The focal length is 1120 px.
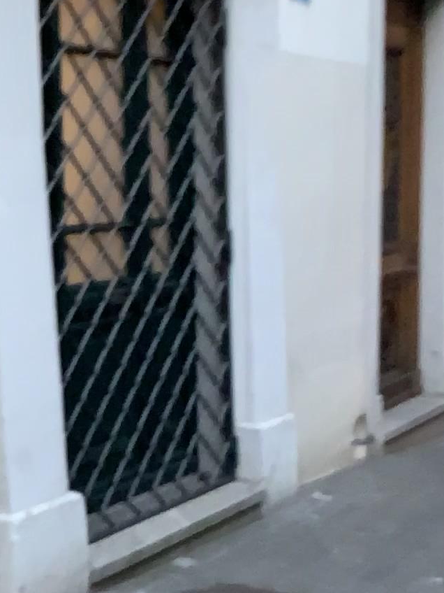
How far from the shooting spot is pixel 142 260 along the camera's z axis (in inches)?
182

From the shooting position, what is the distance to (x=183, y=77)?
4.83m

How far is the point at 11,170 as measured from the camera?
141 inches

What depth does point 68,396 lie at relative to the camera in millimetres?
4098

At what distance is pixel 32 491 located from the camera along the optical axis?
3.63 m

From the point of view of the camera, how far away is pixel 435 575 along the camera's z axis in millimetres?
4237

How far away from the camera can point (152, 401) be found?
15.0ft

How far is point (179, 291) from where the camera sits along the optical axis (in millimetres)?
4737
